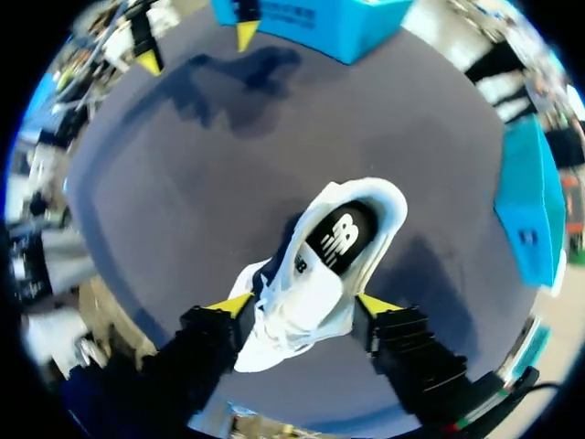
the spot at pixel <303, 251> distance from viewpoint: 15.4cm
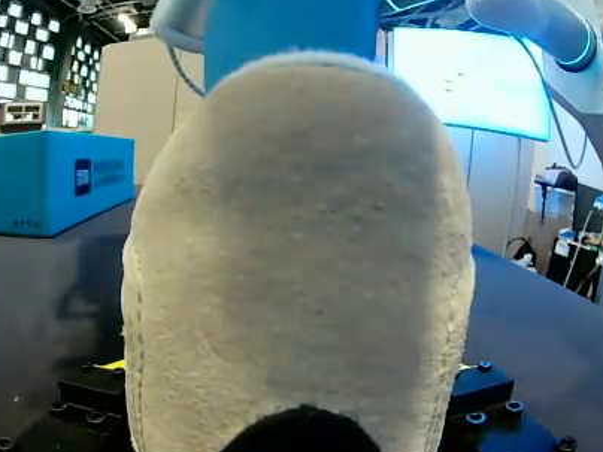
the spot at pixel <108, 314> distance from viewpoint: 18.3cm
